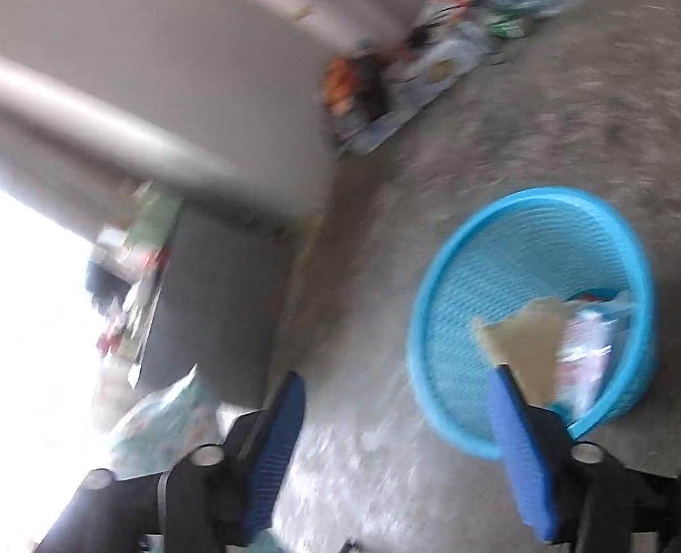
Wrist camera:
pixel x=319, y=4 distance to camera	927 mm
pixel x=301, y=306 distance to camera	1197 mm
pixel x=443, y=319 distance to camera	428 mm
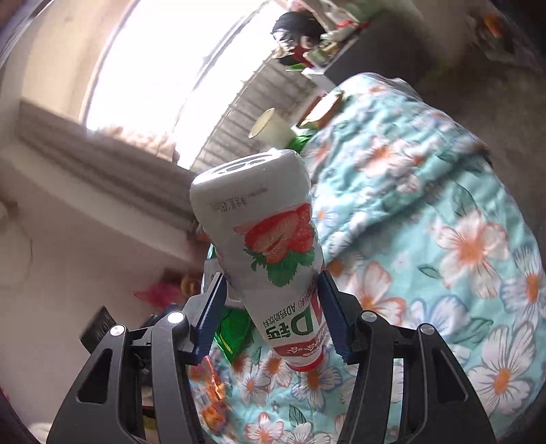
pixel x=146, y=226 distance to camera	1333 mm
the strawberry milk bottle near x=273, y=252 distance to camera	99 mm
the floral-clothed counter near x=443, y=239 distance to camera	129 mm
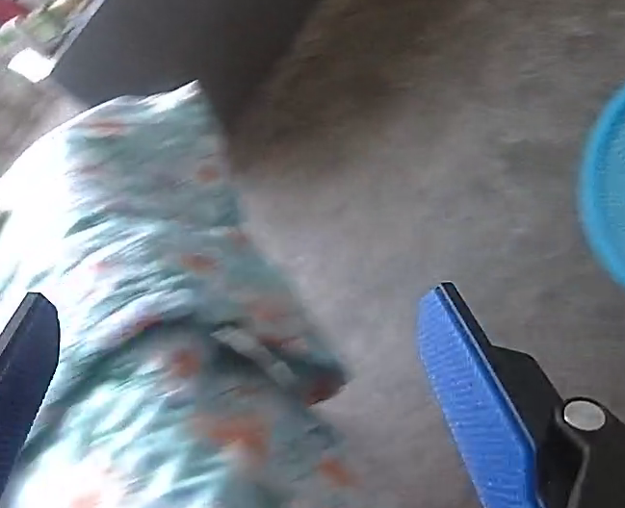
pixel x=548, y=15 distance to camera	859 mm
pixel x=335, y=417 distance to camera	803 mm
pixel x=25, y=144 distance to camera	2138 mm
